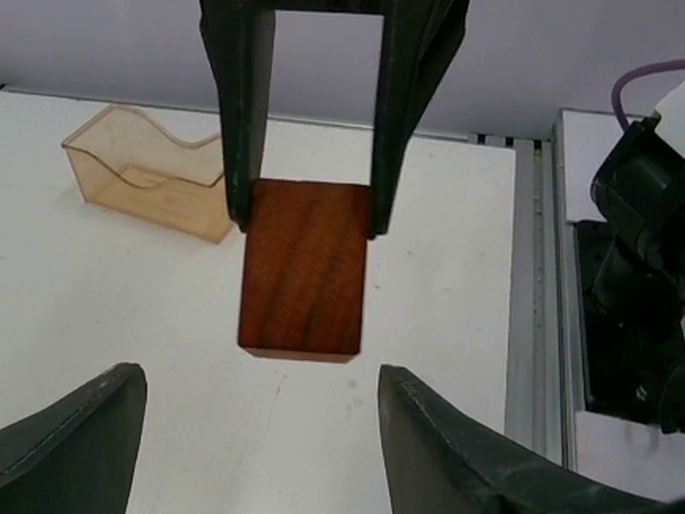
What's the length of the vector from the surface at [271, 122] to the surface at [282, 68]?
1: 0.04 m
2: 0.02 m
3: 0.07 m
3: 0.07 m

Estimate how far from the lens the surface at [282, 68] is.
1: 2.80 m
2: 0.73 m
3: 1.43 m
2: 0.73 m

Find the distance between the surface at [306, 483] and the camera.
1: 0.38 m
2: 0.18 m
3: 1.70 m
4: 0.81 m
1: 0.38 m

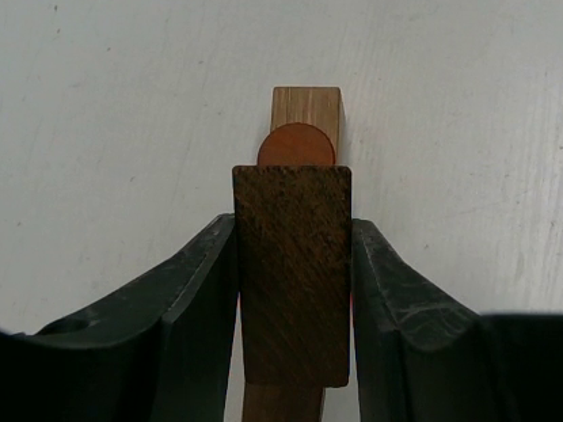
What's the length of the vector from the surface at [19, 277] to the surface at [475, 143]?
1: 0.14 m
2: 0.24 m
2: 0.24 m

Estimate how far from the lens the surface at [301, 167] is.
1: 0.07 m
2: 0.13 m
2: 0.13 m

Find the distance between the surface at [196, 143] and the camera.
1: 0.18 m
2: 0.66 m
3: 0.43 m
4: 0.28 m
4: 0.28 m

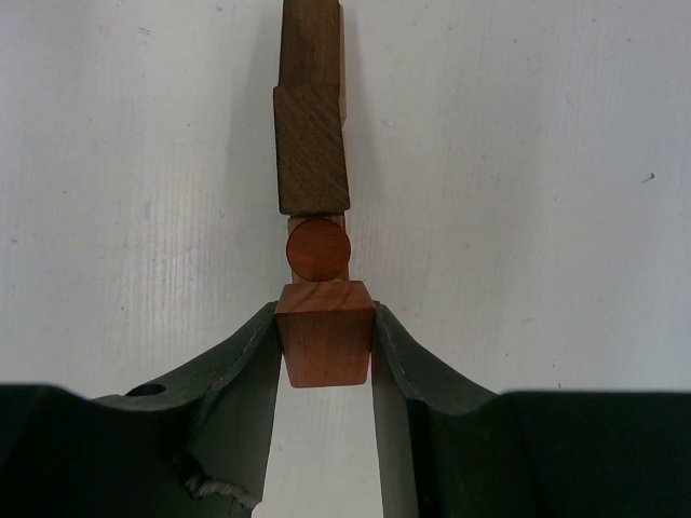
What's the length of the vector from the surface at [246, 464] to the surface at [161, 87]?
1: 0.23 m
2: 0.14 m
1: 0.23 m

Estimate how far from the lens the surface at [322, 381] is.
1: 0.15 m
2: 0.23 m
1: 0.15 m

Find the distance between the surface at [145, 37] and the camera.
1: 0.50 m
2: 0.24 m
2: 0.24 m

